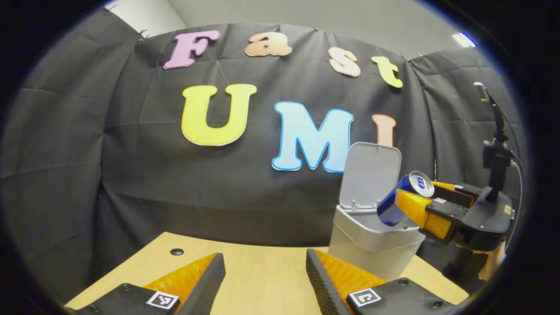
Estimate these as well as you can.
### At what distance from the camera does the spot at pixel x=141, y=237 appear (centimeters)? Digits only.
65.7

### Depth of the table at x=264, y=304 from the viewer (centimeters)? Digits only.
34.0

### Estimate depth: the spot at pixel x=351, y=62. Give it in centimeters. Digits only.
88.5

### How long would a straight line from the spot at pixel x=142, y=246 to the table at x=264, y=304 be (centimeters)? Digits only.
80.7

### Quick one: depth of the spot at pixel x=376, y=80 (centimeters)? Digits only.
92.1

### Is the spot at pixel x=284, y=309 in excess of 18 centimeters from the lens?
yes

